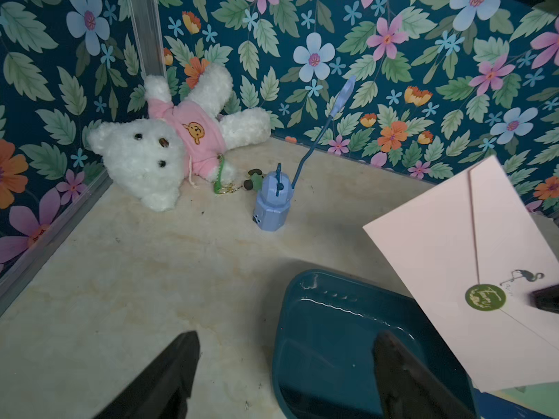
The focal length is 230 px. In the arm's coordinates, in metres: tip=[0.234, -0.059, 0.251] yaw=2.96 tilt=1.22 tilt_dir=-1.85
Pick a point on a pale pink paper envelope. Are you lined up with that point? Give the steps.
Pale pink paper envelope: pixel (518, 345)
Going straight down, the gripper lands at: (239, 404)
Error right in the picture ~ 0.250 m
Error up in the picture ~ 0.034 m
Picture right, in the arm's axes = (cos(yaw), sin(yaw)) = (cos(2.96), sin(2.96)) = (-0.984, 0.181)
Picture up, in the arm's axes = (-sin(yaw), cos(yaw)) = (-0.181, -0.984)
Move = error right * picture right + error up * picture up = 0.250 * (-0.984, 0.181) + 0.034 * (-0.181, -0.984) = (-0.252, 0.012) m
Target = tip + move = (0.234, -0.059) + (-0.252, 0.012) = (-0.018, -0.047) m
Length of the move = sqrt((-0.252)**2 + 0.012**2) = 0.252 m
Lined up (within 0.02 m)? 0.252 >= 0.02, so no
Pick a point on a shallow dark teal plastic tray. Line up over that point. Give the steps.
Shallow dark teal plastic tray: pixel (336, 311)
Going straight down, the gripper lands at: (239, 404)
Error right in the picture ~ 0.134 m
Error up in the picture ~ 0.108 m
Picture right, in the arm's axes = (cos(yaw), sin(yaw)) = (cos(2.96), sin(2.96)) = (-0.984, 0.181)
Picture up, in the arm's axes = (-sin(yaw), cos(yaw)) = (-0.181, -0.984)
Move = error right * picture right + error up * picture up = 0.134 * (-0.984, 0.181) + 0.108 * (-0.181, -0.984) = (-0.151, -0.082) m
Target = tip + move = (0.234, -0.059) + (-0.151, -0.082) = (0.083, -0.141) m
Length of the move = sqrt((-0.151)**2 + (-0.082)**2) = 0.172 m
Lined up before the move (within 0.02 m)? 0.172 >= 0.02, so no
